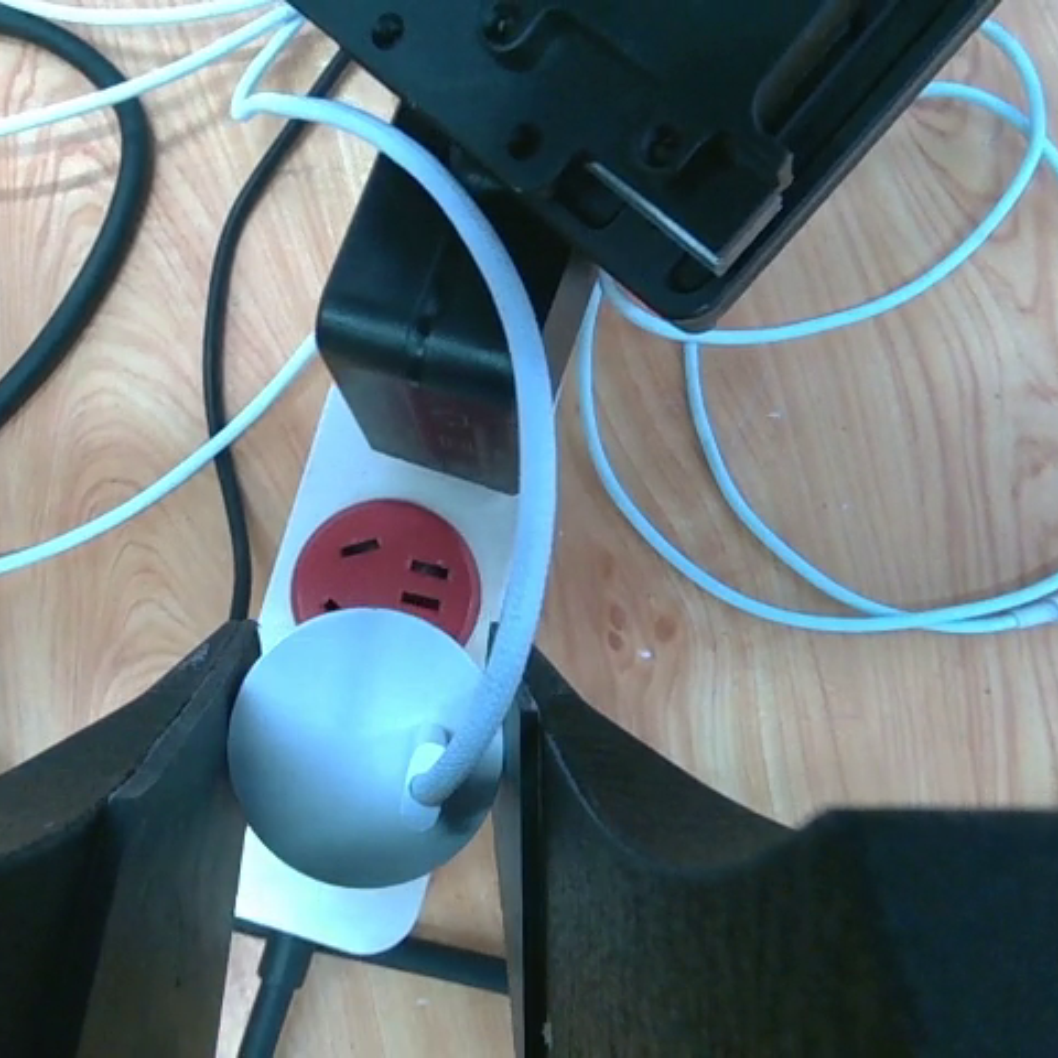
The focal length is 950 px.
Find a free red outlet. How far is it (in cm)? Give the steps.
Position in the image: (384, 556)
Edges: (301, 555), (478, 578)
Size in the image = sqrt((478 - 301)**2 + (578 - 555)**2) = 178 px
Actual size ~ 3.4 cm
Depth = focal length * actual size / size in the image = 950 * 3.4 / 178 = 18.1 cm
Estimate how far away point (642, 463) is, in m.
0.22
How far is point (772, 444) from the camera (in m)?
0.22
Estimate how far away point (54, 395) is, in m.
0.23
